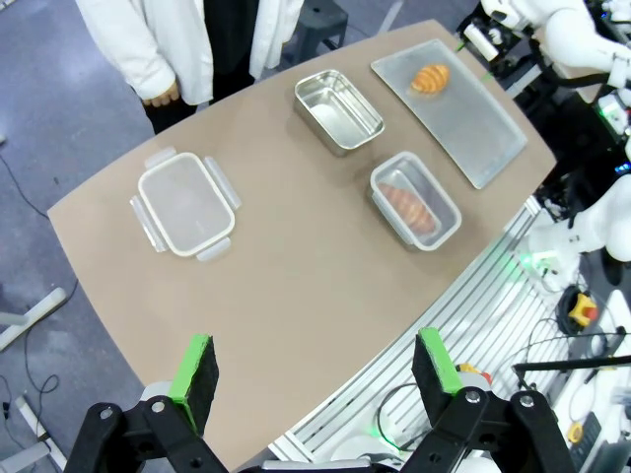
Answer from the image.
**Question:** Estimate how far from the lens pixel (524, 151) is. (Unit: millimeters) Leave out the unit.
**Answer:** 880

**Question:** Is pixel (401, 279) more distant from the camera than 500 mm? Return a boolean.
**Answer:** true

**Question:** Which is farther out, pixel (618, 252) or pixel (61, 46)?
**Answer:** pixel (61, 46)

